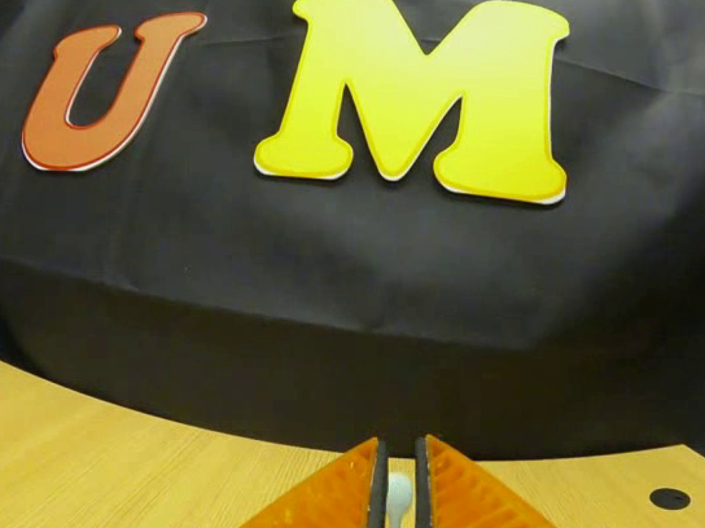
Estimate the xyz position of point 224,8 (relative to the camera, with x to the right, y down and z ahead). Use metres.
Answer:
(-0.191, -0.395, 0.450)

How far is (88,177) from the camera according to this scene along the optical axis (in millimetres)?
436

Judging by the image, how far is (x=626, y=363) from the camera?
0.386 meters

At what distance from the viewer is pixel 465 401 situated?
400 mm

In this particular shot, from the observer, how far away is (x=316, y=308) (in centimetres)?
41.1

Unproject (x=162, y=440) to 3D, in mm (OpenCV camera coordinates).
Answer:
(-210, 208, 374)

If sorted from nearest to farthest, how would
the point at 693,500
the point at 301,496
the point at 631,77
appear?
1. the point at 301,496
2. the point at 693,500
3. the point at 631,77

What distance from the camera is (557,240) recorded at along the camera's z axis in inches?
16.06

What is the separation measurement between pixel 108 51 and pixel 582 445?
2.864ft

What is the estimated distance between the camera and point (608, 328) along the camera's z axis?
0.391 meters

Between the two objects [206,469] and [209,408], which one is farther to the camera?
[209,408]

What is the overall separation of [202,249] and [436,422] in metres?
0.322

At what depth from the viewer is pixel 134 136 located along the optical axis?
0.438 meters

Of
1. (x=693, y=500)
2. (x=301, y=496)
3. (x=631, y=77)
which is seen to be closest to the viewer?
(x=301, y=496)

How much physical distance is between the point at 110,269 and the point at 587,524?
0.573 meters

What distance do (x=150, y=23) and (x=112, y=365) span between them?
0.520m

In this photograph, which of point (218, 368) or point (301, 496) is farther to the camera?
point (218, 368)

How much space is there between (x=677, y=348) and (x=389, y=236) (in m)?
0.380

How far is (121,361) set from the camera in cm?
42.0

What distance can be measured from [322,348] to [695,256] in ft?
1.489

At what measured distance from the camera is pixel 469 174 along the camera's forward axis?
41.6cm

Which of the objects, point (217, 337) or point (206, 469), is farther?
point (217, 337)

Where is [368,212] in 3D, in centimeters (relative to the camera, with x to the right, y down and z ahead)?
(1.6, -5.9, 42.1)
